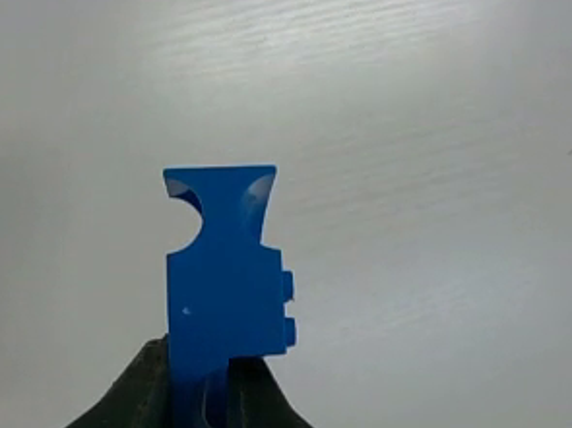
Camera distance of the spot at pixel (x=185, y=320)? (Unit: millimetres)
127 mm.
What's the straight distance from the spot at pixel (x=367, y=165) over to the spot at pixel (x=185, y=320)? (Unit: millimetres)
225 mm.
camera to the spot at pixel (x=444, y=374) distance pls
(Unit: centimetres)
37.5 cm.
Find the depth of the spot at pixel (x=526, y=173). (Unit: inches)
14.5 in.
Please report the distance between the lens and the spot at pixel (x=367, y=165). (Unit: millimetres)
343 mm.
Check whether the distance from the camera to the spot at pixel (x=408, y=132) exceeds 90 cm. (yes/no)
No.
